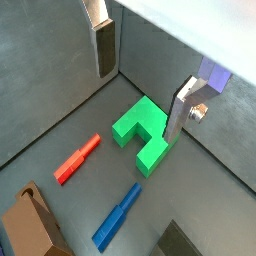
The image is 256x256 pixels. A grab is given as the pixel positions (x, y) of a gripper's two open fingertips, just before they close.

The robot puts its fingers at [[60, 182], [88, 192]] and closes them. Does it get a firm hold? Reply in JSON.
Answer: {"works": false, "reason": "finger_hits_object"}

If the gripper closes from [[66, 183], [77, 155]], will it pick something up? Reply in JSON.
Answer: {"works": false, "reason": "too_narrow"}

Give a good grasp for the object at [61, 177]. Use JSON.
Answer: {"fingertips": [[64, 159], [80, 178]]}

